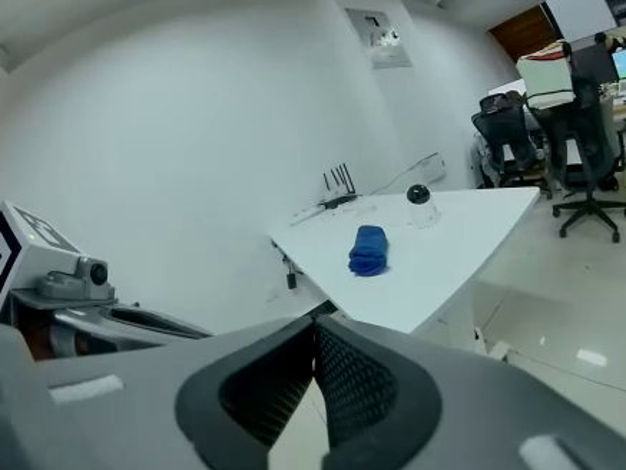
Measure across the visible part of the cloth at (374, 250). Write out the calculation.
True span ≈ 7.7 cm
Opposite edges: (351, 250), (387, 250)
Span in pixels = 387 - 351 = 36 px
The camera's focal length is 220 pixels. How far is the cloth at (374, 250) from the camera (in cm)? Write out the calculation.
Depth = focal length · true span / span in pixels = 220 · 7.7 / 36 = 47.1 cm
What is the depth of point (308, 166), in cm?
146.9
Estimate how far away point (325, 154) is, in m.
1.52
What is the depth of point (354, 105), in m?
1.61
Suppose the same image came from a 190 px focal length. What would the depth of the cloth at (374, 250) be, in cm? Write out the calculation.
Depth = focal length · true span / span in pixels = 190 · 7.7 / 36 = 40.6 cm
